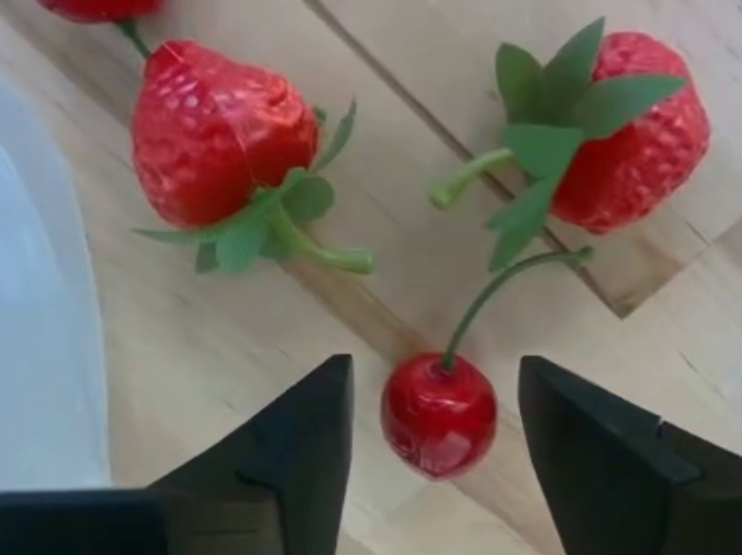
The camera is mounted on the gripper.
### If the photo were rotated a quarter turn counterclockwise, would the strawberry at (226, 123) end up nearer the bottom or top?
bottom

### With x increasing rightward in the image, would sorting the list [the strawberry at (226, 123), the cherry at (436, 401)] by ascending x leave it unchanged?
yes

